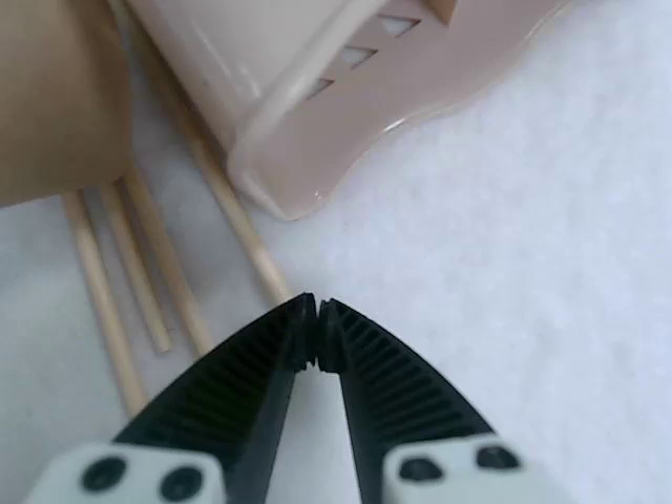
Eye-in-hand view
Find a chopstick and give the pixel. (x=247, y=247)
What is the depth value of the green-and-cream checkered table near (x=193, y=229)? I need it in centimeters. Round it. not in frame
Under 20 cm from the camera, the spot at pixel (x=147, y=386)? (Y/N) Y
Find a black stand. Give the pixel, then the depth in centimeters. black stand not found
